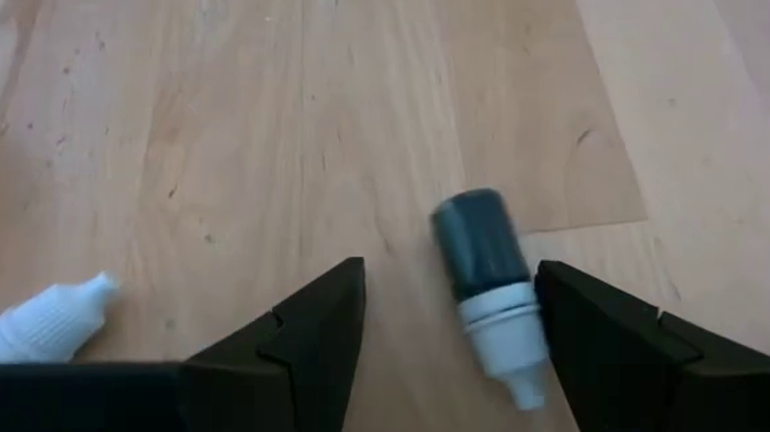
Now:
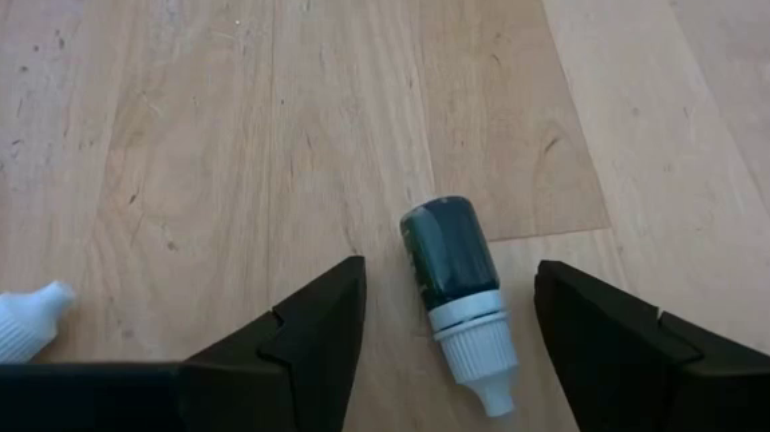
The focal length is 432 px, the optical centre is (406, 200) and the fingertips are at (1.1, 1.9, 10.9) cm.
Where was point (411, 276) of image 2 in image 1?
[441, 268]
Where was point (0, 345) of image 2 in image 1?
[53, 333]
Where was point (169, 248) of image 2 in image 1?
[207, 240]
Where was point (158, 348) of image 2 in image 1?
[198, 337]
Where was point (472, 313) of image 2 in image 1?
[500, 306]
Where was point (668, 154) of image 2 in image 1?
[707, 143]
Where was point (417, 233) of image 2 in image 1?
[444, 226]
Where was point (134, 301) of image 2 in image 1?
[175, 292]
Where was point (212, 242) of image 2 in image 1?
[247, 235]
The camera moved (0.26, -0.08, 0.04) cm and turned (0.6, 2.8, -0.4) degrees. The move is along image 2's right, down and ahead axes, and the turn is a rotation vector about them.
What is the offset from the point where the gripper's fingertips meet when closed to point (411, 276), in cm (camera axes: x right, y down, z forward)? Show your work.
In image 1: (441, 268)
Lens distortion: small
Without the rotation = (441, 268) rotated by (-0.6, -2.8, 0.4) degrees = (419, 273)
Disparity in x = 419 − 411 = 8 px, too small to triangulate
Depth ≈ 11.2 cm
Right of the camera = (x − centre x) × depth / focal length = (411 − 406) × 11.2 / 432 = 0.1 cm
Down from the camera = (y − centre y) × depth / focal length = (276 − 200) × 11.2 / 432 = 2.0 cm
From the fingertips = (right, down, depth) − fingertips = (0.1, 2.0, 11.2) − (1.1, 1.9, 10.9) = (-1.0, 0.1, 0.3) cm
Between the fingers? yes
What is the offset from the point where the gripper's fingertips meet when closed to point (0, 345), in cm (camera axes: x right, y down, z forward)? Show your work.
In image 1: (53, 333)
Lens distortion: small
Without the rotation = (53, 333) rotated by (-0.6, -2.8, 0.4) degrees = (14, 341)
Disparity in x = 14 − 0 = 14 px
Pixels from centre = 14 − 406 = -392 px
Depth = (focal length × move right − pixels from centre × move ahead) / disparity = (432 × 0.26 − (-392) × 0.04) / 14 = (112.32 − (-15.68)) / 14 = 128 / 14 = 9.1 cm
Right of the camera = (x − centre x) × depth / focal length = (0 − 406) × 9.1 / 432 = -8.6 cm
Down from the camera = (y − centre y) × depth / focal length = (345 − 200) × 9.1 / 432 = 3.1 cm
From the fingertips = (right, down, depth) − fingertips = (-8.6, 3.1, 9.1) − (1.1, 1.9, 10.9) = (-9.7, 1.2, -1.8) cm
Between the fingers? no
